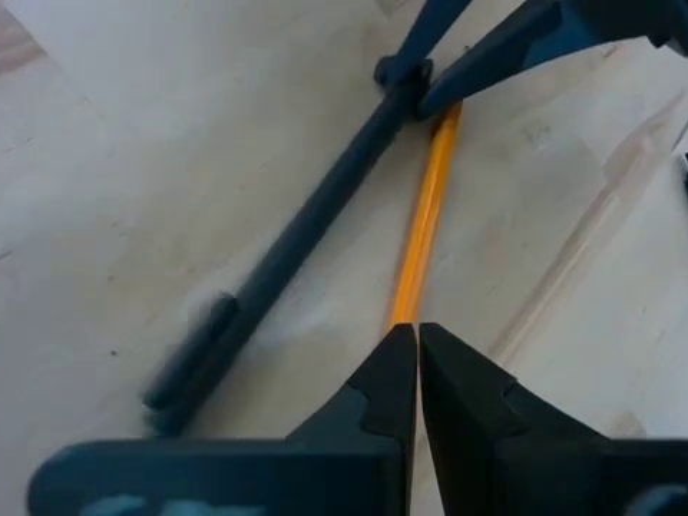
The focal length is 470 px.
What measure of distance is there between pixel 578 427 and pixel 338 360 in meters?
0.078

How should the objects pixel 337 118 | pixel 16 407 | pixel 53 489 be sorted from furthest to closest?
1. pixel 337 118
2. pixel 16 407
3. pixel 53 489

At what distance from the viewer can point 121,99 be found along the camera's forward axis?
0.121m

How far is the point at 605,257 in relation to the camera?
0.177 meters

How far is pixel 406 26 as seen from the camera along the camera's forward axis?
0.161 meters

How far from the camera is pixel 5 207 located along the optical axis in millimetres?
107

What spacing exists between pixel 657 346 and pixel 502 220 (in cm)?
8.9

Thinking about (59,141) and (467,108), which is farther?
(467,108)

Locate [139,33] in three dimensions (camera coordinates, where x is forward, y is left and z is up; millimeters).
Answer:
(126, 54, 59)

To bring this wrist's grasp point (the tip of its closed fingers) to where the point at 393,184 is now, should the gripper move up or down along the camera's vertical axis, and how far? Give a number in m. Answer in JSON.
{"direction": "up", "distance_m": 0.044}

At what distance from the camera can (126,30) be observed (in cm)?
12.5

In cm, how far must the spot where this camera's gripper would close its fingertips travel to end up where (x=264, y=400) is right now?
4.2

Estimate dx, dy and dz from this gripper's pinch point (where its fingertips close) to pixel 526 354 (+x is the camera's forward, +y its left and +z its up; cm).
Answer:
(4.5, -4.5, -1.2)

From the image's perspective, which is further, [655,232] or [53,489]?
[655,232]

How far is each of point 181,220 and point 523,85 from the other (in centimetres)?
13.8

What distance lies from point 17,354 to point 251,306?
0.050 meters

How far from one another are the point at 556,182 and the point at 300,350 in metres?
0.119

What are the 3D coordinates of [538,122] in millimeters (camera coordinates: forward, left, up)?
(177, -76, 53)

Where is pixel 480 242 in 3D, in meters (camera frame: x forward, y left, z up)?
(0.155, -0.047, 0.005)

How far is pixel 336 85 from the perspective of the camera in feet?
0.478

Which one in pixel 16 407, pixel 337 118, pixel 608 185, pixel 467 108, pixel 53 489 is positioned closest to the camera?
pixel 53 489

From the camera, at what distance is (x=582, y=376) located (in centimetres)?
16.1

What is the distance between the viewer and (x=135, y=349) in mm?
111

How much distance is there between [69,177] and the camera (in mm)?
113

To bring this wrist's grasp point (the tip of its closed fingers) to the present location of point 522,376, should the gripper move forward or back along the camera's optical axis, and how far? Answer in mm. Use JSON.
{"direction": "forward", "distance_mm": 43}

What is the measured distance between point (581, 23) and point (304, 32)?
0.079 m

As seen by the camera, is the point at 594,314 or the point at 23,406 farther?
the point at 594,314
